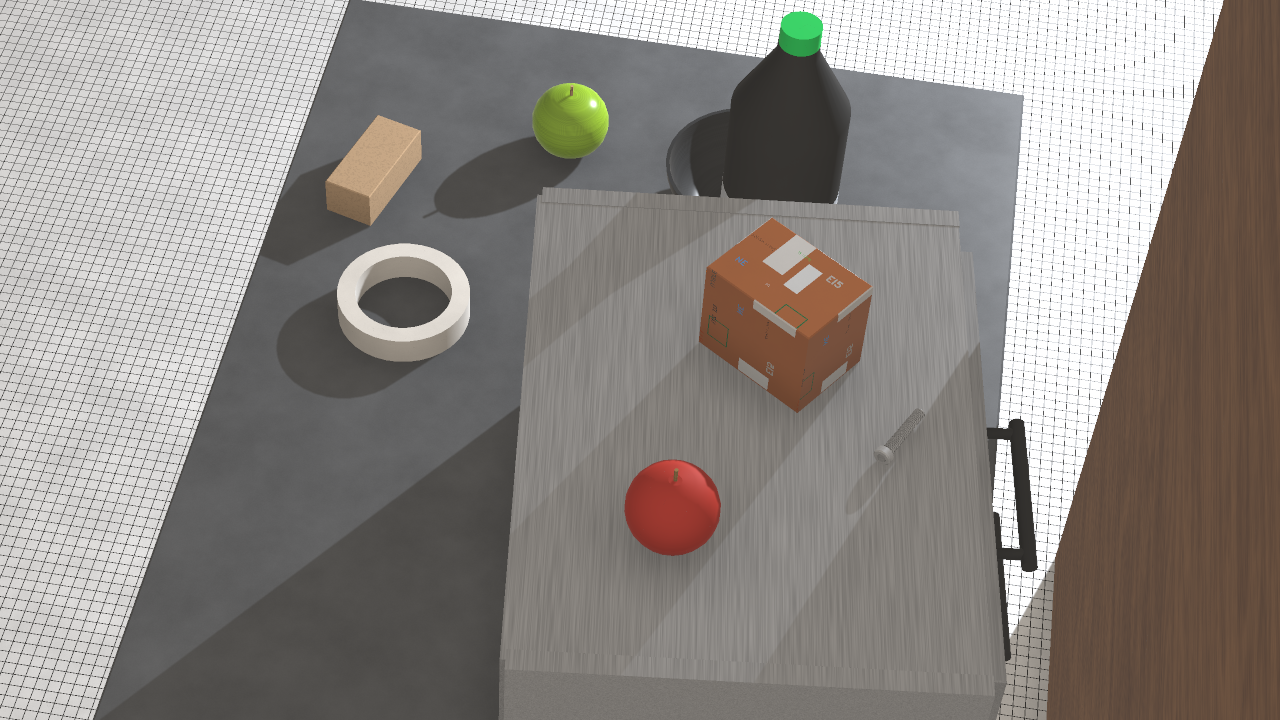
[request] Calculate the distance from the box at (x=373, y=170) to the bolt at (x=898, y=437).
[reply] approx. 60 centimetres
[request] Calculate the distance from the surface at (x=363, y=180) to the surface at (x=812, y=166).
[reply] approx. 41 centimetres
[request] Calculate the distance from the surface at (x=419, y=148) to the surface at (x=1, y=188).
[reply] approx. 105 centimetres
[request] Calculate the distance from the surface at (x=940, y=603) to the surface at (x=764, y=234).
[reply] approx. 27 centimetres
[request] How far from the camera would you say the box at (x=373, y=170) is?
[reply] approx. 201 centimetres
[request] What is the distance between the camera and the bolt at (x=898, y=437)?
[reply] approx. 159 centimetres
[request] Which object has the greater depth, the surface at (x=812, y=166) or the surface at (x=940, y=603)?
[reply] the surface at (x=812, y=166)
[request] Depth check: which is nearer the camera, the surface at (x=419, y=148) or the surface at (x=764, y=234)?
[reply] the surface at (x=764, y=234)
